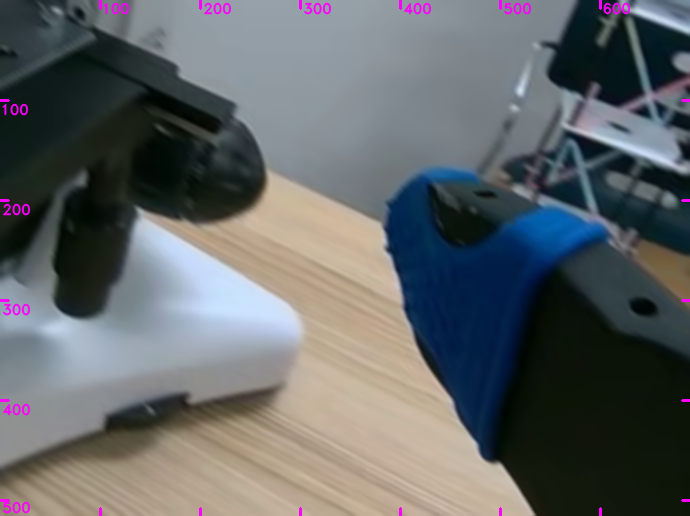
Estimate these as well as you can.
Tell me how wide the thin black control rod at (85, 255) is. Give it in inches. 1.0 inches
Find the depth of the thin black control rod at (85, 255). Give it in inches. 13.2 inches
